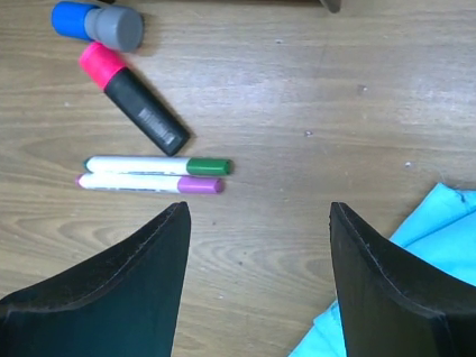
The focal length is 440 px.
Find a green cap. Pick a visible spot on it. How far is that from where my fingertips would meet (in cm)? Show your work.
Where the fingertips would meet: pixel (257, 213), depth ≈ 14.9 cm
Green cap: pixel (199, 166), depth ≈ 32.2 cm
Ahead = object depth - fingertip depth = 32.2 - 14.9 = 17.3 cm
Right of the fingertips ≈ -5.0 cm
Down from the fingertips ≈ -1.1 cm
Distance = √(ahead² + right² + down²) = √(17.3² + (-5.0)² + (-1.1)²) = 18.0 cm
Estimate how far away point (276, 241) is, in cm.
32.1
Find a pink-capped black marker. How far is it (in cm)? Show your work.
Location: (101, 63)
Edge pixels: (87, 47), (179, 149)
Size in pixels = √((179 - 87)² + (149 - 47)²) = 137 px
Physical size ≈ 10.7 cm
Distance from the camera = focal length · physical size / size in pixels = 440 · 10.7 / 137 = 34.4 cm
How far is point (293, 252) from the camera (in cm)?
31.8
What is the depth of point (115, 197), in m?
0.357
